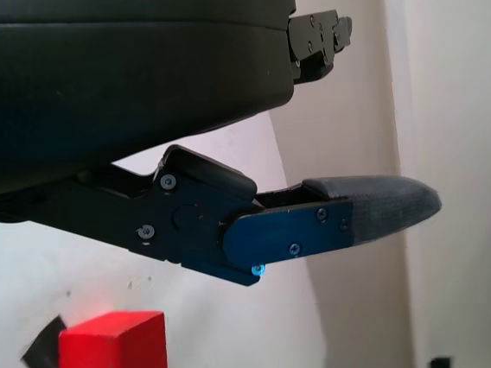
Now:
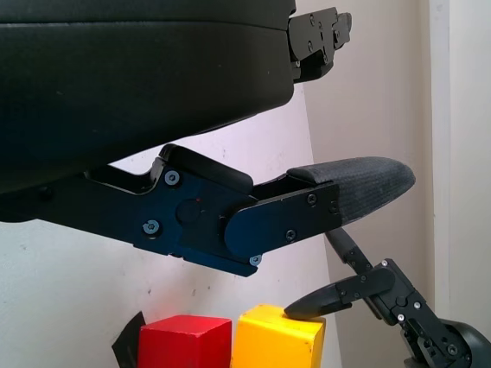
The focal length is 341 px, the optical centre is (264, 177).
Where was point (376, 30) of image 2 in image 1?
out of view
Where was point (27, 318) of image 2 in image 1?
out of view
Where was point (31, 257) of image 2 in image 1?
out of view
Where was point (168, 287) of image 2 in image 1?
[94, 284]
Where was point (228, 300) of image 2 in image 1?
[179, 279]
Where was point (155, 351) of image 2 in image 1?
[77, 359]
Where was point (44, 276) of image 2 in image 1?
out of view
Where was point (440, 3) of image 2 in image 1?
out of view
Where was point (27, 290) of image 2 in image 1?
out of view
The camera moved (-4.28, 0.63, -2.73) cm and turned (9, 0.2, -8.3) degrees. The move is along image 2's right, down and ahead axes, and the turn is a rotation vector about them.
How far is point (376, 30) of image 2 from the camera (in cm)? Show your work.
Same point in image 1: out of view, so can't triangulate
Depth: about 36.5 cm
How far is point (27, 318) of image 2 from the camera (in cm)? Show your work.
Same point in image 1: out of view, so can't triangulate
Depth: about 12.5 cm
